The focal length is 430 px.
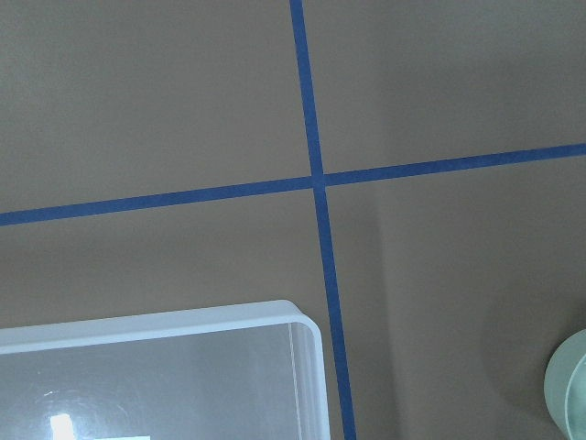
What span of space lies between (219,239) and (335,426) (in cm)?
17.9

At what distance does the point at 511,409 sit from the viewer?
0.352 meters

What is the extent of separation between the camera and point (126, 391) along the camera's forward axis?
0.338 meters

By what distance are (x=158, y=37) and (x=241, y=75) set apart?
0.236ft

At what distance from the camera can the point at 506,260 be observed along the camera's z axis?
352 mm

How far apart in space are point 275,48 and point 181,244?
0.175 m

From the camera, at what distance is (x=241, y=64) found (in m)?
0.342

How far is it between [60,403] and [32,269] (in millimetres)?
108

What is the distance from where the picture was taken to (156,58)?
0.340 metres

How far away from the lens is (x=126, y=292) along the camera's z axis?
1.111 feet

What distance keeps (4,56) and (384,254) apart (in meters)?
0.342

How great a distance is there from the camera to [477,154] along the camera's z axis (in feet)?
1.150

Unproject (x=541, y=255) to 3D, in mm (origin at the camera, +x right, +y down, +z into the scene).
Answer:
(206, 27, 353)

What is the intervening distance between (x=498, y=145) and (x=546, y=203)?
6.3 centimetres

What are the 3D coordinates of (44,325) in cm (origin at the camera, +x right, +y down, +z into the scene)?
(-19.6, 8.1, 33.5)

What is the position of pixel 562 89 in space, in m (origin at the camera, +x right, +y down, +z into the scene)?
(0.224, -0.111, 0.354)

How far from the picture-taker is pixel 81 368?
0.336 meters

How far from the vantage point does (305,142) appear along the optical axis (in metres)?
0.345
